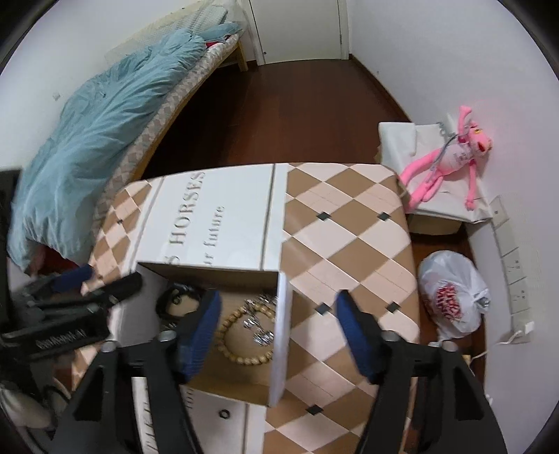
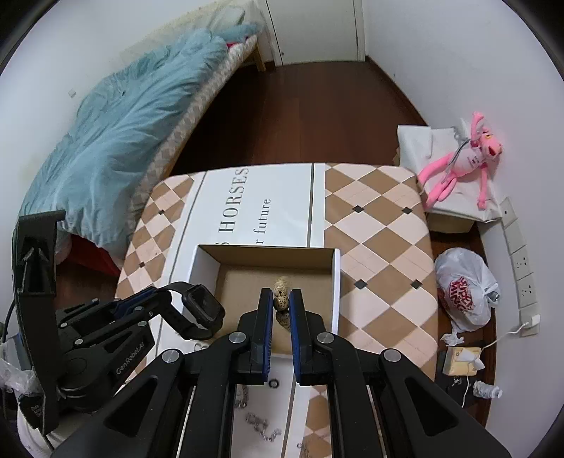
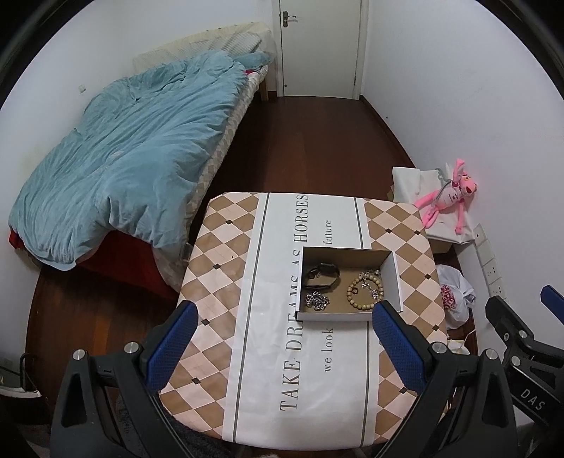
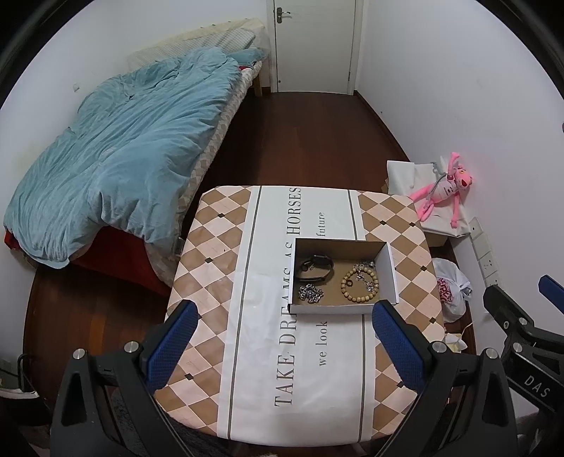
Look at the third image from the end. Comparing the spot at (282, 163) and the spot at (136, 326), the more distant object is the spot at (282, 163).
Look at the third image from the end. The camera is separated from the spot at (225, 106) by one thousand four hundred thirty-three millimetres.
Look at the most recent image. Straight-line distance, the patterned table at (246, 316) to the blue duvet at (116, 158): four hundred eighty-five millimetres.
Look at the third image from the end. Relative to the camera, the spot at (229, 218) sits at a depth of three hundred sixty-three millimetres.
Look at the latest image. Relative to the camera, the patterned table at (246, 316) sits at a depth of three hundred sixty-eight millimetres.
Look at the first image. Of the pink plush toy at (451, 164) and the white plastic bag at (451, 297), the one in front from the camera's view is the white plastic bag.
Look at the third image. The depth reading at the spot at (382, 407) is two hundred sixty-seven millimetres.
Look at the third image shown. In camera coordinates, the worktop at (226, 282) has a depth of four hundred eighteen millimetres.
